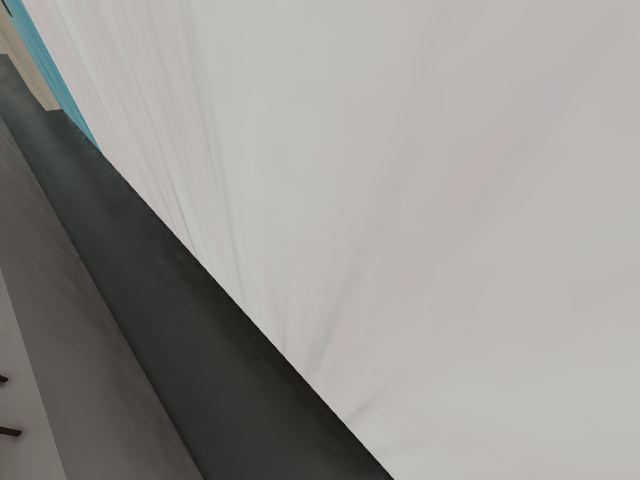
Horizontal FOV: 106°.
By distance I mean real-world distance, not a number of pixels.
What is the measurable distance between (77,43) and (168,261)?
1.622 metres

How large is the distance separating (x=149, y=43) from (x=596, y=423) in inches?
66.35

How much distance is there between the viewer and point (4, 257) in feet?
2.489

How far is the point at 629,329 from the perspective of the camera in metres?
0.356

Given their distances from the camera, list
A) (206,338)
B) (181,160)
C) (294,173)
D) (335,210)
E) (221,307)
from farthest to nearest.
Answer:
(221,307) > (206,338) > (181,160) > (294,173) > (335,210)

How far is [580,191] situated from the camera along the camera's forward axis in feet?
1.062

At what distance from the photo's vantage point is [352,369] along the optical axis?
106.3 cm

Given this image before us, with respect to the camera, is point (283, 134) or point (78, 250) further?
point (78, 250)

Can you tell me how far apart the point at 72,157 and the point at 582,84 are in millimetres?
4536

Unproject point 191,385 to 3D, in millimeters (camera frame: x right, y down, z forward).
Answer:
(-818, 926, 1546)

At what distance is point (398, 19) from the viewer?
0.371 meters

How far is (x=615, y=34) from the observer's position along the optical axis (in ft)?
0.828

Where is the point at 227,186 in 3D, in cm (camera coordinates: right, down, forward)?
(-40.5, -23.4, 106.3)

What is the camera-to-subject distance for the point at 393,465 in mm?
1267

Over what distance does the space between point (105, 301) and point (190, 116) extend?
1707mm

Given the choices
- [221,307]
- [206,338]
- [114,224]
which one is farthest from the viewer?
[114,224]

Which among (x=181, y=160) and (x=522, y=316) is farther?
(x=181, y=160)

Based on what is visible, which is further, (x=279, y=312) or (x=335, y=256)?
(x=279, y=312)

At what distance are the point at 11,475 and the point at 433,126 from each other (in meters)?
0.950

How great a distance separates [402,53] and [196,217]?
1558 millimetres

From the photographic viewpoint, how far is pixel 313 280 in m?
0.931

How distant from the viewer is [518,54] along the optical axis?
0.305 m

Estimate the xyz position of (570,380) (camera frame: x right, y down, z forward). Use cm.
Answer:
(46.2, 25.9, 44.8)
